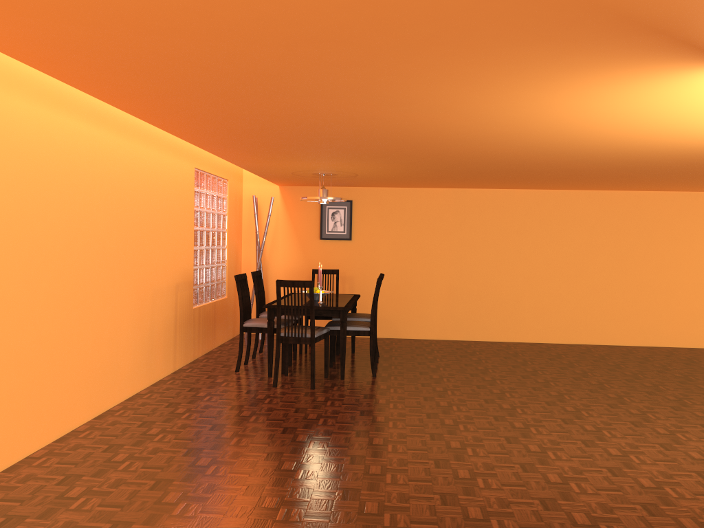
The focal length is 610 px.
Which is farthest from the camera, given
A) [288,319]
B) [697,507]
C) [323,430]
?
[288,319]

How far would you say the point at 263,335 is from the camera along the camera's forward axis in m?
5.86

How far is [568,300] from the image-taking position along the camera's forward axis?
6.80m

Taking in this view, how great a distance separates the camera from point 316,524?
2347 mm

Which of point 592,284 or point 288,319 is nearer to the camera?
point 288,319

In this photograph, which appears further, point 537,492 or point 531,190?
point 531,190

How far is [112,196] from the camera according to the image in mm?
3834

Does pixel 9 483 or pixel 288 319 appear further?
pixel 288 319

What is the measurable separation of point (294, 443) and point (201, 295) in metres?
2.72

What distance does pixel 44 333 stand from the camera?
3.12 metres

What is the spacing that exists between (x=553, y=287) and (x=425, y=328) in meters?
1.50

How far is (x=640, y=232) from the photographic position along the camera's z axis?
6.72 m

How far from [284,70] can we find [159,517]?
1.78 metres

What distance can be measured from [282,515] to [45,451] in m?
1.44

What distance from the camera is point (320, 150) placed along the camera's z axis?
13.8ft

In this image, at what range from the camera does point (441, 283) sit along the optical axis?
22.6 ft

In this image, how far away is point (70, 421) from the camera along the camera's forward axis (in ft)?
11.1

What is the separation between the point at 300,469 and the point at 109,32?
6.69 ft

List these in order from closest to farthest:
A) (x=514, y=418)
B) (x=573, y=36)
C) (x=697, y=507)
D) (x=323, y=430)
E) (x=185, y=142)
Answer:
(x=573, y=36)
(x=697, y=507)
(x=323, y=430)
(x=514, y=418)
(x=185, y=142)

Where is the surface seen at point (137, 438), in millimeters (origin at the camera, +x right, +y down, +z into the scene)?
(-1162, 946, 3297)

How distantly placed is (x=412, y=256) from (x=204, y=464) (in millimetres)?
4334

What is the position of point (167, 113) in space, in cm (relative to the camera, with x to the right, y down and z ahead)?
(-92, -75, 305)

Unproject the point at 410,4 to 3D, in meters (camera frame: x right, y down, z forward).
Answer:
(0.15, -0.68, 1.60)
